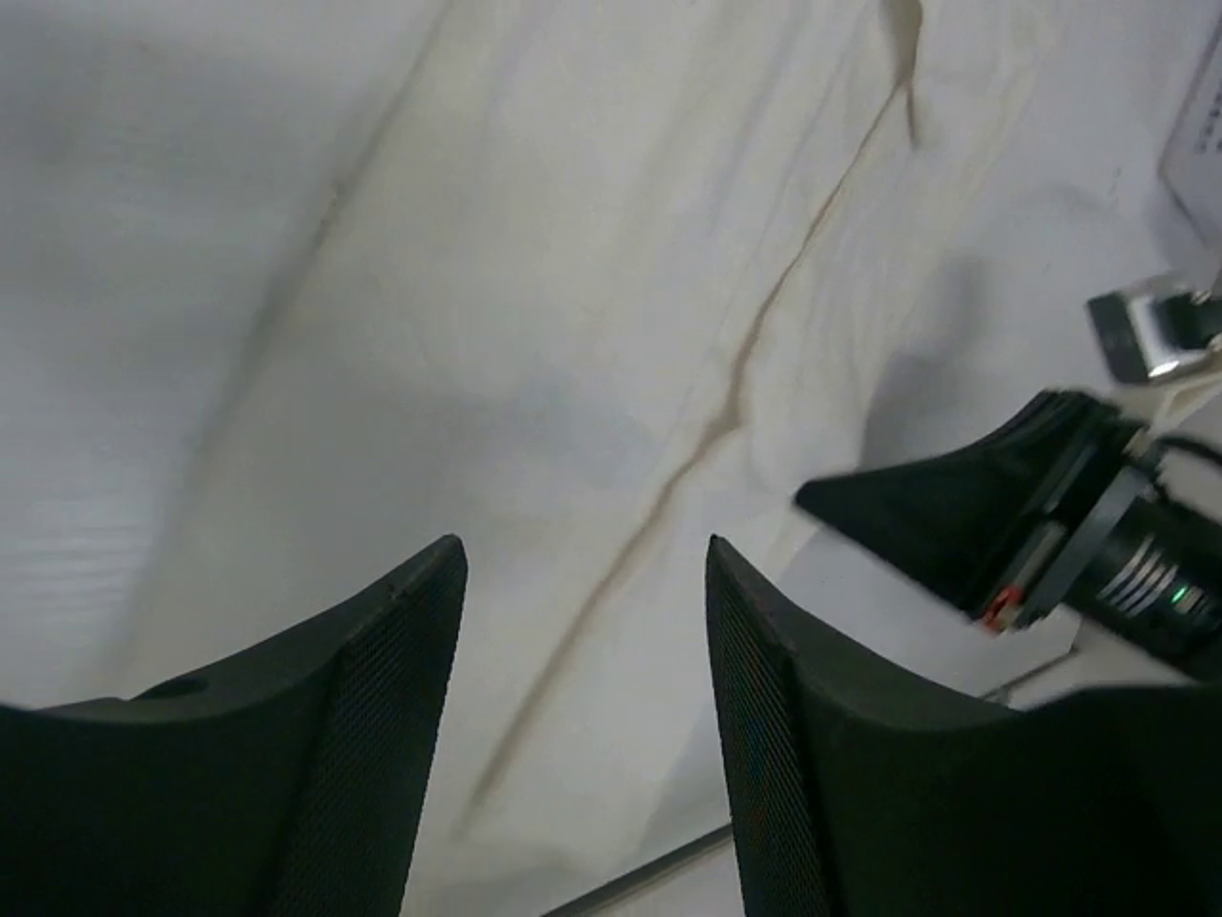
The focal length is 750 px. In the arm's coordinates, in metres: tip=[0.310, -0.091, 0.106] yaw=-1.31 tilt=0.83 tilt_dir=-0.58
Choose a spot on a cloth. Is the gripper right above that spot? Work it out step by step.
Cloth: pixel (600, 306)
Where the gripper would land: (389, 430)
Gap right in the picture ≈ 0.076 m
Gap up in the picture ≈ 0.028 m
Picture right, in the arm's axes = (cos(yaw), sin(yaw)) = (cos(-1.31), sin(-1.31)) = (0.258, -0.966)
Picture up, in the arm's axes = (-sin(yaw), cos(yaw)) = (0.966, 0.258)
Move = gap right · picture right + gap up · picture up = 0.076 · (0.258, -0.966) + 0.028 · (0.966, 0.258) = (0.047, -0.066) m
Target = tip + move = (0.310, -0.091) + (0.047, -0.066) = (0.357, -0.157) m
Distance to move = √(0.047² + (-0.066)²) = 0.081 m
Lined up (within 0.02 m)? 0.081 ≥ 0.02, so no
